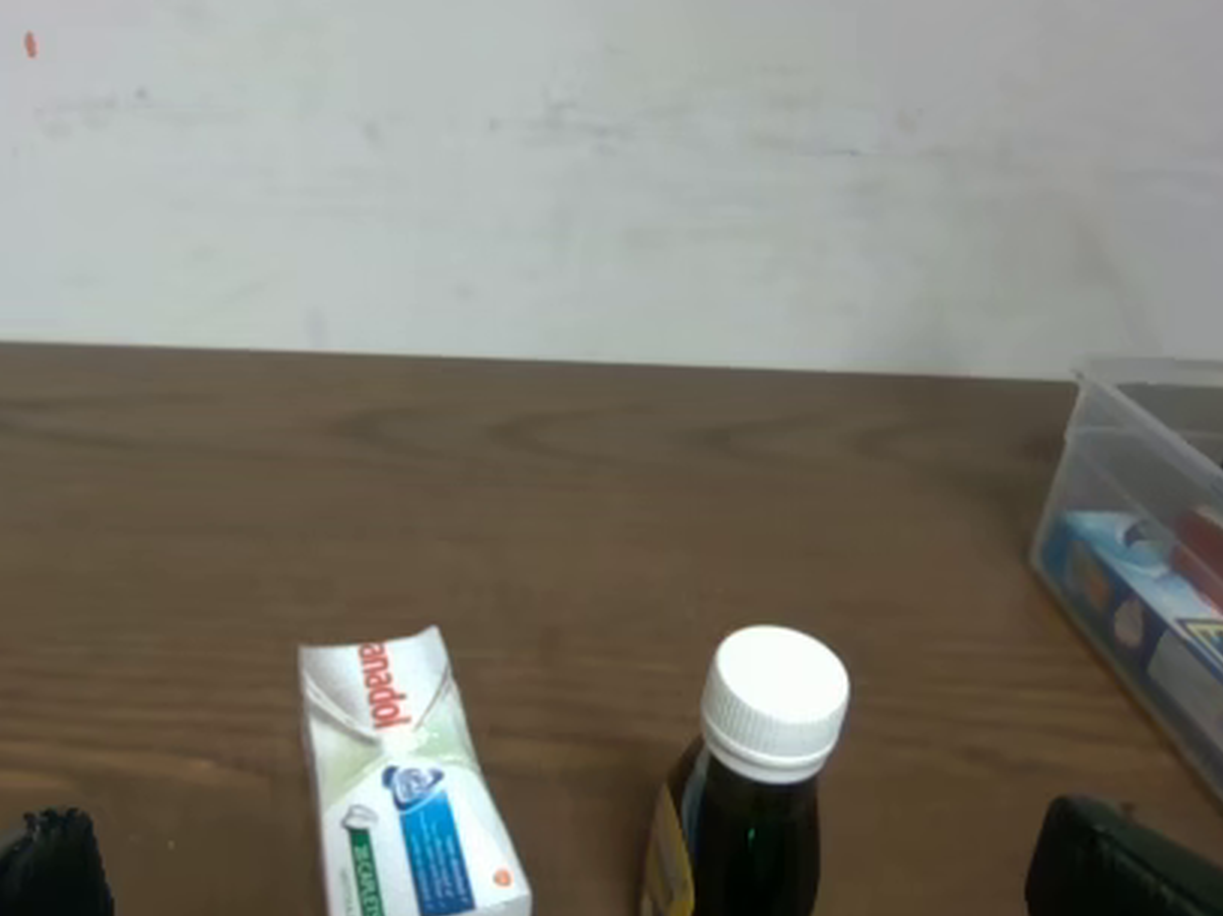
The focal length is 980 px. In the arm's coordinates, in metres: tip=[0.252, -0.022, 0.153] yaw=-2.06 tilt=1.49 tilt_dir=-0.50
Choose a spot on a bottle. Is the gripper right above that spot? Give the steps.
Bottle: at (728, 890)
Spot straight below the gripper: below the picture
Gap right in the picture: about 0.054 m
Gap up in the picture: about 0.080 m
Picture right, in the arm's axes = (cos(yaw), sin(yaw)) = (cos(-2.06), sin(-2.06)) = (-0.470, -0.883)
Picture up, in the arm's axes = (-sin(yaw), cos(yaw)) = (0.883, -0.470)
Move = gap right * picture right + gap up * picture up = 0.054 * (-0.470, -0.883) + 0.080 * (0.883, -0.470) = (0.045, -0.085) m
New position = tip + move = (0.252, -0.022) + (0.045, -0.085) = (0.297, -0.107) m
Length of the move = sqrt(0.045^2 + (-0.085)^2) = 0.096 m
Lined up (within 0.02 m)? 0.096 >= 0.02, so no
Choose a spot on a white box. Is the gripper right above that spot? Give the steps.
White box: at (428, 893)
Spot straight below the gripper: below the picture
Gap right in the picture: about -0.015 m
Gap up in the picture: about 0.098 m
Picture right, in the arm's axes = (cos(yaw), sin(yaw)) = (cos(-2.06), sin(-2.06)) = (-0.470, -0.883)
Picture up, in the arm's axes = (-sin(yaw), cos(yaw)) = (0.883, -0.470)
Move = gap right * picture right + gap up * picture up = -0.015 * (-0.470, -0.883) + 0.098 * (0.883, -0.470) = (0.094, -0.033) m
New position = tip + move = (0.252, -0.022) + (0.094, -0.033) = (0.346, -0.055) m
Length of the move = sqrt(0.094^2 + (-0.033)^2) = 0.100 m
Lined up (within 0.02 m)? 0.100 >= 0.02, so no
